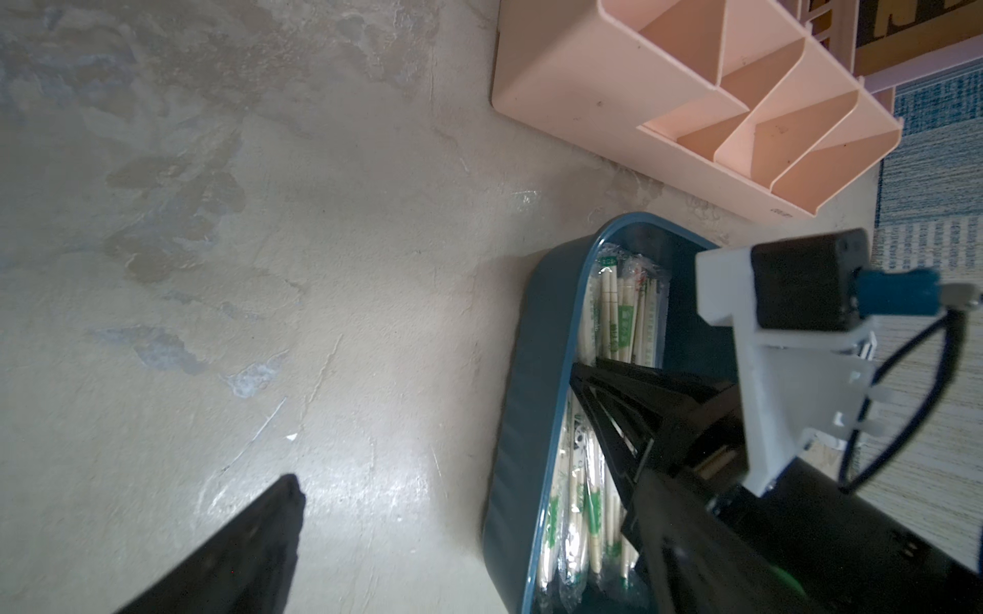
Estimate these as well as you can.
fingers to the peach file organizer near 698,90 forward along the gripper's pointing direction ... 13.1 cm.
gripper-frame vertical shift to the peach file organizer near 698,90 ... 9.7 cm up.
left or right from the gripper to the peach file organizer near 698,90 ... Right.
